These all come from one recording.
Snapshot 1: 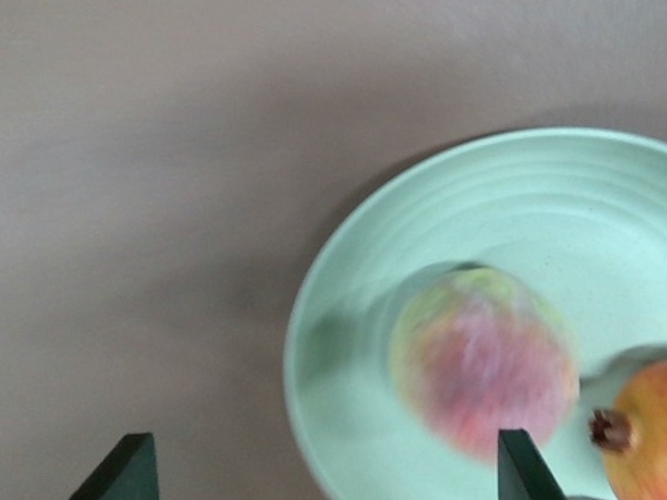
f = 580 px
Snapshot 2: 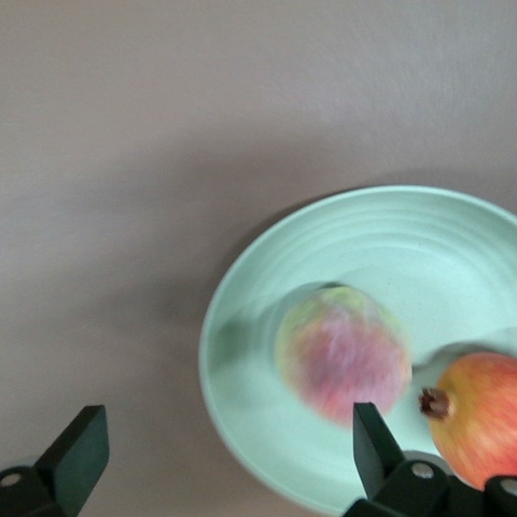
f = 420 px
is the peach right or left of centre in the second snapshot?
right
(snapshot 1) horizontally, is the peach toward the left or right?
right
